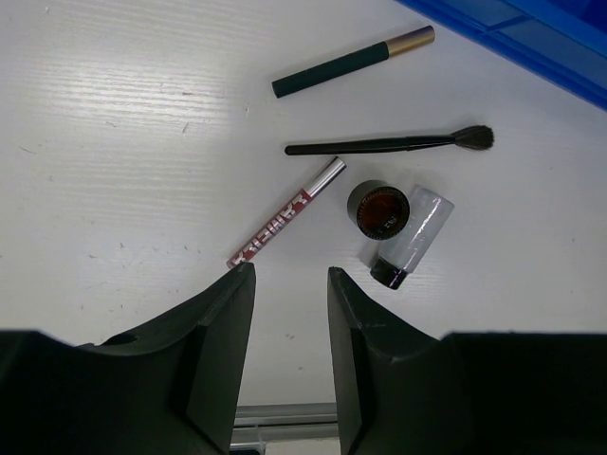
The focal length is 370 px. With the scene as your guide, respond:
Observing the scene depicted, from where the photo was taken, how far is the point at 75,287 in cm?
31.4

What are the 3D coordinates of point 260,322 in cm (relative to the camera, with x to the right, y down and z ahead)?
(-4.1, 8.7, 35.3)

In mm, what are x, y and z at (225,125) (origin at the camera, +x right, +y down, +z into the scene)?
(-61, -83, 292)

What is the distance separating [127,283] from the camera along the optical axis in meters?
0.320

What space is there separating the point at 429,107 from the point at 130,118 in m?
0.240

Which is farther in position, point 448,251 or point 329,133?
point 448,251

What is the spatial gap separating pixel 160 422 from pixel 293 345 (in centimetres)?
31.4

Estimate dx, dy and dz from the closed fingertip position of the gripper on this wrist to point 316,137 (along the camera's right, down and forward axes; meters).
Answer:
(0.017, -0.093, 0.157)

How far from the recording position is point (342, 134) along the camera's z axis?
0.309m

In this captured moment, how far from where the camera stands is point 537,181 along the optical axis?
13.87 inches

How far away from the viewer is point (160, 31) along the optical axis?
26.5 centimetres

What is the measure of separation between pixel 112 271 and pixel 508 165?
1.202ft

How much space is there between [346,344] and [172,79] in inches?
10.25

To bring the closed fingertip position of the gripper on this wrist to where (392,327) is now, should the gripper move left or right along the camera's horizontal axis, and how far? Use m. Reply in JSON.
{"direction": "right", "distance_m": 0.026}

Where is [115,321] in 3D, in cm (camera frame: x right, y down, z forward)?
(-16.8, 8.1, 32.9)

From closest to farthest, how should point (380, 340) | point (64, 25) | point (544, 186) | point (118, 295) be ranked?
point (380, 340) → point (64, 25) → point (118, 295) → point (544, 186)

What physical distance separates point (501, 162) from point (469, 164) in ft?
0.107

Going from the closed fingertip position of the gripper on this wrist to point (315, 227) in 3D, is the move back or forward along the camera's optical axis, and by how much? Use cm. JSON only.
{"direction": "forward", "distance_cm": 18.2}

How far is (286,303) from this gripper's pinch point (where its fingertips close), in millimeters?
208

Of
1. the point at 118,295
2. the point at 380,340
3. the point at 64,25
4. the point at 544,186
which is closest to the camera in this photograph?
the point at 380,340

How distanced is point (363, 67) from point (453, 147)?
107 millimetres

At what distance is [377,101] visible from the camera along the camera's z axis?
1.000ft

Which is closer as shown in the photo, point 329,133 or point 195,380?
point 195,380

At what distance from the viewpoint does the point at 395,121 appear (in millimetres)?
312

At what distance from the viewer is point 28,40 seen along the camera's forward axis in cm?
25.5

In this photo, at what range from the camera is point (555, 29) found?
231 mm

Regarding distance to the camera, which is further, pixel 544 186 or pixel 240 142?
pixel 544 186
